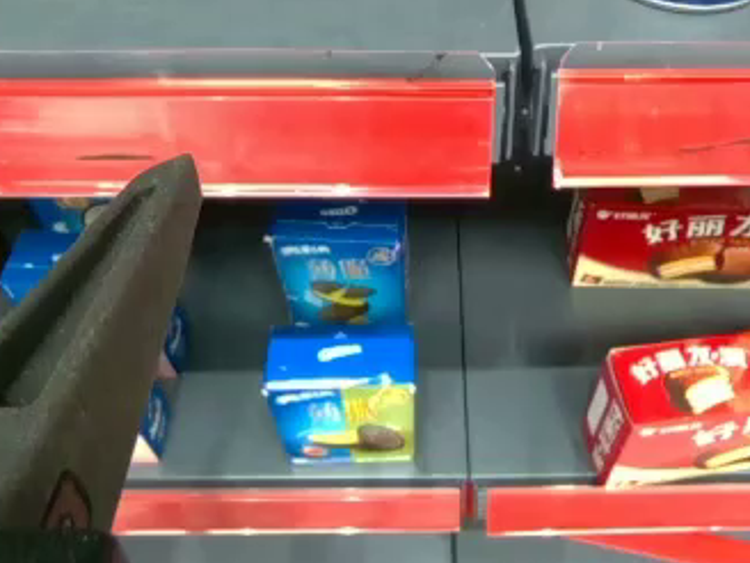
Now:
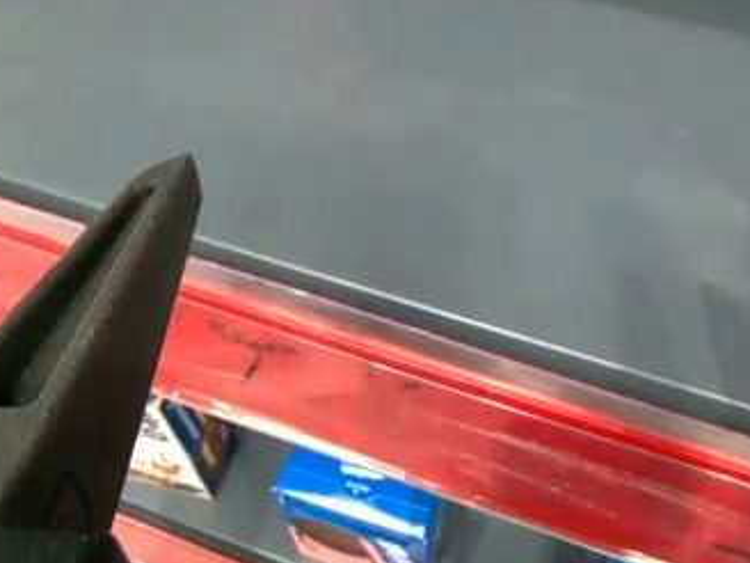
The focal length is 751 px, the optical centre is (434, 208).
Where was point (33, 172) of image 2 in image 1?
out of view
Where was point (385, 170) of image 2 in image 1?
out of view
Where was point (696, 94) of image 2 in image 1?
out of view
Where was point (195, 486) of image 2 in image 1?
out of view
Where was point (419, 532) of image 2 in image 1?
hidden
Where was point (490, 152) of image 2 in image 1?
out of view
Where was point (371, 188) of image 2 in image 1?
out of view
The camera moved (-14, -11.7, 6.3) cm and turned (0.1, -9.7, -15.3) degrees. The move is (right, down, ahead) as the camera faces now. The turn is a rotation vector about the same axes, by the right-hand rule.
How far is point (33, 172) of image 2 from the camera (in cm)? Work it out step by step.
Match in image 1: out of view, so can't triangulate
Estimated depth ≈ 23.1 cm
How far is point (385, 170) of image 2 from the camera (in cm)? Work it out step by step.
Match in image 1: out of view, so can't triangulate
Estimated depth ≈ 23.5 cm
